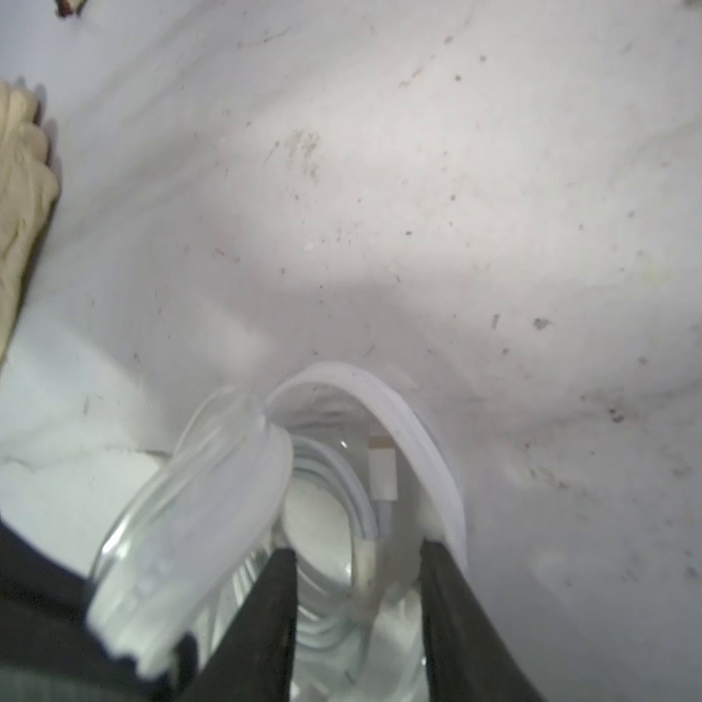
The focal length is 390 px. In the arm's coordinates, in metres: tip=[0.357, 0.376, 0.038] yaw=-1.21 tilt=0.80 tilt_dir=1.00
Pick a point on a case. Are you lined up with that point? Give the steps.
Case: pixel (433, 450)
Spot straight below the gripper: (391, 546)
Gap right in the image ≈ 0.013 m
Gap up in the image ≈ 0.025 m
Image right, in the arm's axes = (cos(yaw), sin(yaw)) = (cos(-1.21), sin(-1.21)) = (0.353, -0.936)
Image up, in the arm's axes = (-sin(yaw), cos(yaw)) = (0.936, 0.353)
Move = gap right × image right + gap up × image up = 0.013 × (0.353, -0.936) + 0.025 × (0.936, 0.353) = (0.028, -0.003) m
Goal = tip + move = (0.357, 0.376) + (0.028, -0.003) = (0.385, 0.373) m
Distance to move = √(0.028² + (-0.003)²) = 0.028 m
Lined up (within 0.02 m)? 0.028 ≥ 0.02, so no
